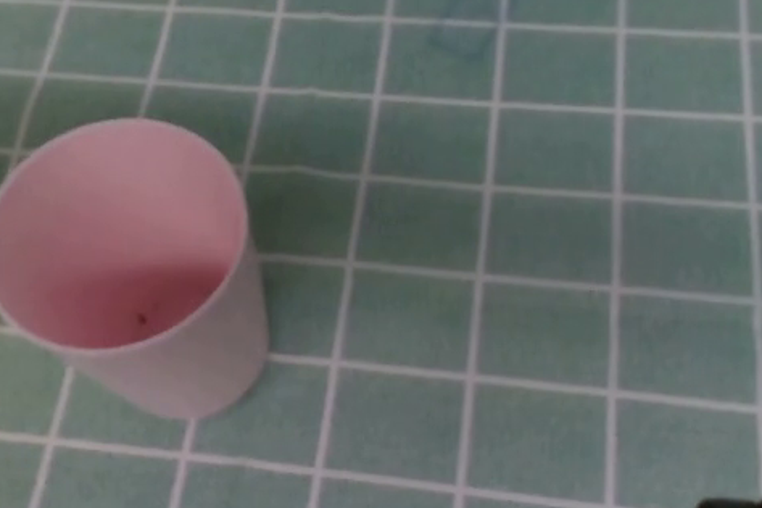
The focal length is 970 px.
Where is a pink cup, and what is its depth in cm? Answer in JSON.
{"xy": [118, 255], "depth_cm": 34.8}
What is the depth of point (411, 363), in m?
0.363
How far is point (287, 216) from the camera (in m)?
0.397
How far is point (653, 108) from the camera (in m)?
0.409
